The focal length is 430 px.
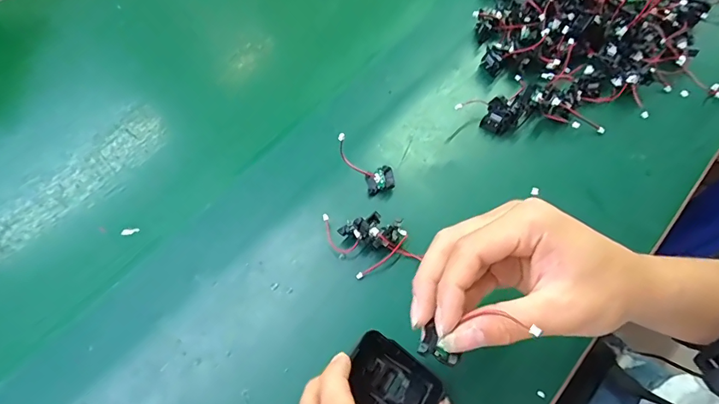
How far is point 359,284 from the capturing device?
1.113ft

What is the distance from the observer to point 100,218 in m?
0.369

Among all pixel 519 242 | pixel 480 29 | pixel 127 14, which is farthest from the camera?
pixel 127 14

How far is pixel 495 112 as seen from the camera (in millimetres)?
387

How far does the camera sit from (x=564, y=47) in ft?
1.336

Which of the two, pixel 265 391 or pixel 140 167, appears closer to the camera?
pixel 265 391

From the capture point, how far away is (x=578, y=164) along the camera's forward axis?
38.2 centimetres

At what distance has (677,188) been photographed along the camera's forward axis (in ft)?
1.212

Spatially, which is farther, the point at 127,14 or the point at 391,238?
the point at 127,14

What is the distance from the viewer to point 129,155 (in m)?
0.399

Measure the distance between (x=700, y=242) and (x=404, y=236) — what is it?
2.666 feet

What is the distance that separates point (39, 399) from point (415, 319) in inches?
10.77

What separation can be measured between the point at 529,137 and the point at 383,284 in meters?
0.193

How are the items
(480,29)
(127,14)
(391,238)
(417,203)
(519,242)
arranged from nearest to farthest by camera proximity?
(519,242), (391,238), (417,203), (480,29), (127,14)

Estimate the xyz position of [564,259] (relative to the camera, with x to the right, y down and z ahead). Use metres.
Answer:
(0.106, 0.030, 0.223)

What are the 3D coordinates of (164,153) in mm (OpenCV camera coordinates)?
(-180, -45, 399)

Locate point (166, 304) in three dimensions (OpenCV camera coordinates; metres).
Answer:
(-0.149, 0.079, 0.331)

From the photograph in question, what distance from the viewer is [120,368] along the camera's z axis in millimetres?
310

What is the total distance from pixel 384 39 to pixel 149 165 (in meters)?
0.764

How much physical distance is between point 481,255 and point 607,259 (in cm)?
6.6

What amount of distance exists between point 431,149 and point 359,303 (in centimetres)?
15.3

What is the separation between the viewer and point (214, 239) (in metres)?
0.353

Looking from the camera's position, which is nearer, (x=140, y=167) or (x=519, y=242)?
(x=519, y=242)
